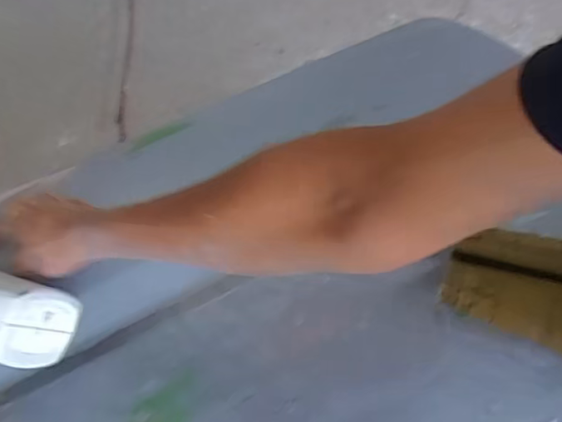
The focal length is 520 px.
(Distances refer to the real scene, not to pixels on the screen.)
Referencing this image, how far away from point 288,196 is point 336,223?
0.115 feet

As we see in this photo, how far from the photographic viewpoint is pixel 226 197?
337 mm

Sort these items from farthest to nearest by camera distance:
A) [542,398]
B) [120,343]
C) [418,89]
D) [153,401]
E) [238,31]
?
[238,31]
[418,89]
[120,343]
[153,401]
[542,398]

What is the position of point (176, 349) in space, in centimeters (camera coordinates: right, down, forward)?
(-8.9, 11.7, 47.8)

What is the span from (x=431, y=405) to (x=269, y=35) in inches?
64.09

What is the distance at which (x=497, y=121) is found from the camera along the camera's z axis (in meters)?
0.228

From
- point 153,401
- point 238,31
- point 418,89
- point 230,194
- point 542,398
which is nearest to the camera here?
point 230,194

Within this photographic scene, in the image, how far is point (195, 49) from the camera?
181.4cm

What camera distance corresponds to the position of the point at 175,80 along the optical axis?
5.605 feet

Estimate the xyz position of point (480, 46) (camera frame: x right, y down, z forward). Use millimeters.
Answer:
(283, -233, 700)

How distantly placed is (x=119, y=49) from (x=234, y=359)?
1748mm

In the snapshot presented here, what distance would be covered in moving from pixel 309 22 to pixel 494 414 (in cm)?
165.4

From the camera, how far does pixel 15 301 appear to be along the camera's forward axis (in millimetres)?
428

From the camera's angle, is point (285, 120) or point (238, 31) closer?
point (285, 120)

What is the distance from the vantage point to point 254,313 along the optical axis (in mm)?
480

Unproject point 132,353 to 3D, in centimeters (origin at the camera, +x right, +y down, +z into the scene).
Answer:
(-12.9, 12.3, 49.0)

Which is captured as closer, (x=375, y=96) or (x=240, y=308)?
(x=240, y=308)

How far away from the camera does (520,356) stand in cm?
41.6

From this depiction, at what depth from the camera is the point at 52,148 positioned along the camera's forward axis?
1.717 m

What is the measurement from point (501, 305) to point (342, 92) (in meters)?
0.429

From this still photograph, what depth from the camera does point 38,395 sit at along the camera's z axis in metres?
0.482

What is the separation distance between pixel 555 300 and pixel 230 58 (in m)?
1.592

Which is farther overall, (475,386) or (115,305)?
(115,305)
